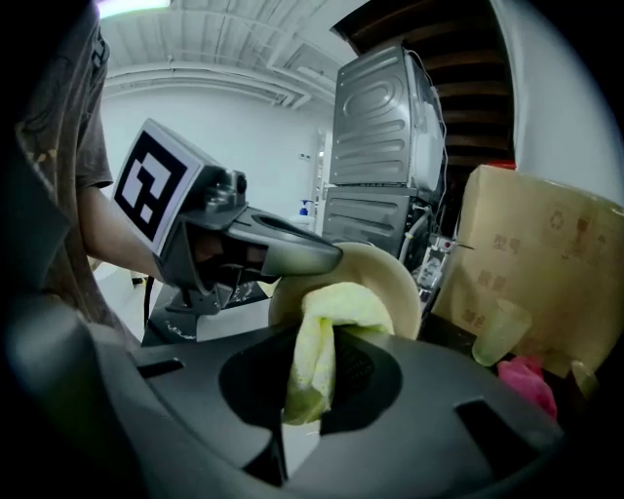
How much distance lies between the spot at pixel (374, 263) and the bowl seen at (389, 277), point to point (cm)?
1.8 cm.

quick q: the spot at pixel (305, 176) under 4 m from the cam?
Yes.

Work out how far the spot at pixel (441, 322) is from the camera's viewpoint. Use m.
0.219 m.

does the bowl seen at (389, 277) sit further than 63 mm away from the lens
Yes.

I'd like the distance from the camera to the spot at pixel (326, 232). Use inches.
35.6 in.

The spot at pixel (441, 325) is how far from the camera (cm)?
21.4 cm.

